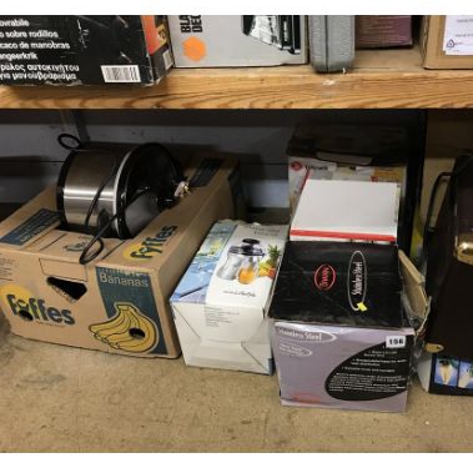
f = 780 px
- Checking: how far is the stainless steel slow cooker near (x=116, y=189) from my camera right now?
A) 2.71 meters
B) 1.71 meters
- B
